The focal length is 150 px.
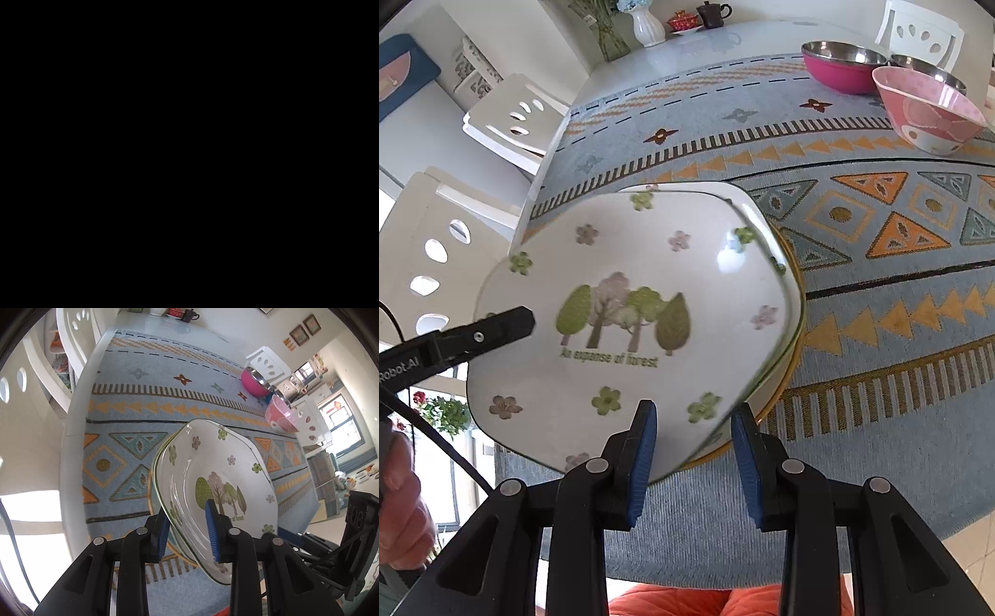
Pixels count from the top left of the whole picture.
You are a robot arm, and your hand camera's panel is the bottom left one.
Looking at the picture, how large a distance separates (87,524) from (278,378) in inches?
45.74

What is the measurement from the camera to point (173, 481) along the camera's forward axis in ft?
0.446

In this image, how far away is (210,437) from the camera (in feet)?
0.606

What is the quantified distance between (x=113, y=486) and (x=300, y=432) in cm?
100.7

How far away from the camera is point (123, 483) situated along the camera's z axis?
0.160 meters

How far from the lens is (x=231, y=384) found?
37.9cm

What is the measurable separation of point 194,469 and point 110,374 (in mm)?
235

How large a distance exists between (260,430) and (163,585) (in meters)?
0.393

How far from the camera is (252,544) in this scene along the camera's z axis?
0.064m

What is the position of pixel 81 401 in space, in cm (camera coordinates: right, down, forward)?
(-16.3, -9.9, 16.4)

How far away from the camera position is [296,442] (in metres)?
0.473

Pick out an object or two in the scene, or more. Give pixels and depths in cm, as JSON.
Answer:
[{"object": "gold-rimmed plate", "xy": [149, 497], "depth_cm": 16.9}, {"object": "pink bowl", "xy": [280, 419], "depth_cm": 33.3}, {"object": "magenta steel bowl", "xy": [254, 384], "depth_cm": 35.9}]

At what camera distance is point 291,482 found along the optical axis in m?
0.338

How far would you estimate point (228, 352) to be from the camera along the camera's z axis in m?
0.553

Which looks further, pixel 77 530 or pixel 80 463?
pixel 80 463

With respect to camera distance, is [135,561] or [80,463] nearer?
[135,561]

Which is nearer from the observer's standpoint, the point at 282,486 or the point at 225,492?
the point at 225,492

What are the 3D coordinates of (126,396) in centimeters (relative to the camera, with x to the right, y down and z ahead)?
(-10.0, -11.4, 20.3)
